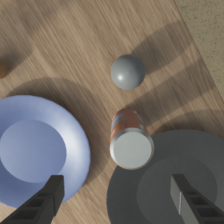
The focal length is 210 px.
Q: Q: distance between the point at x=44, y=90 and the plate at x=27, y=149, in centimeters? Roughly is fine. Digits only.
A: 11
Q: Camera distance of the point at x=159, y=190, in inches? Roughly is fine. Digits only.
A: 16
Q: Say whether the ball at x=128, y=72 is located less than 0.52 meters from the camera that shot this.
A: Yes.
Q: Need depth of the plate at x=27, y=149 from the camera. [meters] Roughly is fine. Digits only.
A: 0.39
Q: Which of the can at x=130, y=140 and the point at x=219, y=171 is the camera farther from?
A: point at x=219, y=171
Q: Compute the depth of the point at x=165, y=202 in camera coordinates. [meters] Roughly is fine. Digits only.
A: 0.41
